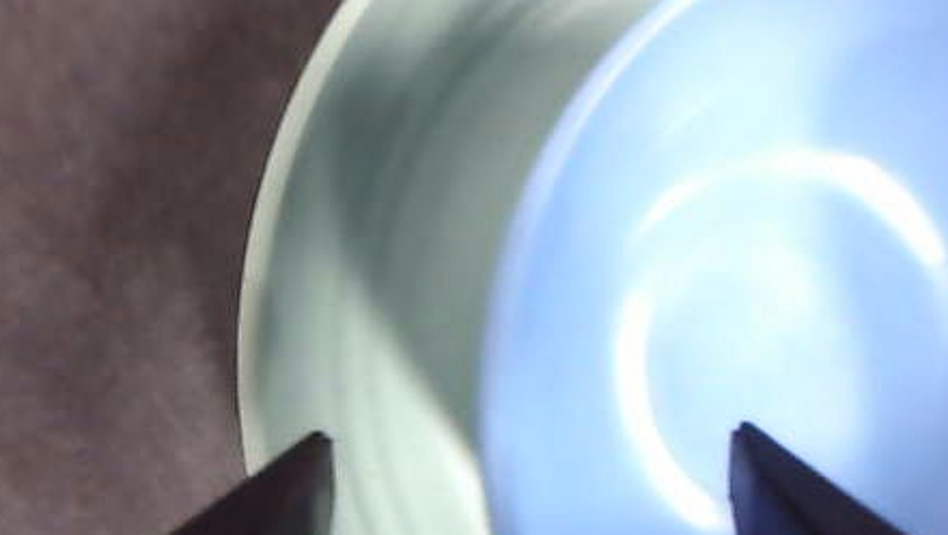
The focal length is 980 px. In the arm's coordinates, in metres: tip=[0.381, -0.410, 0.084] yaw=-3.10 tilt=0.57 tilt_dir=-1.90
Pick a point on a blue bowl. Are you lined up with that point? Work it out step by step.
Blue bowl: at (871, 203)
Where the gripper would land: (532, 453)
Error right in the image ≈ 0.077 m
Error up in the image ≈ 0.044 m
Image right, in the arm's axes = (cos(yaw), sin(yaw)) = (cos(-3.10), sin(-3.10)) = (-0.999, -0.042)
Image up, in the arm's axes = (-sin(yaw), cos(yaw)) = (0.042, -0.999)
Move = error right × image right + error up × image up = 0.077 × (-0.999, -0.042) + 0.044 × (0.042, -0.999) = (-0.075, -0.047) m
Target = tip + move = (0.381, -0.410) + (-0.075, -0.047) = (0.306, -0.457) m
Length of the move = √((-0.075)² + (-0.047)²) = 0.089 m
Lined up (within 0.02 m)? 0.089 ≥ 0.02, so no
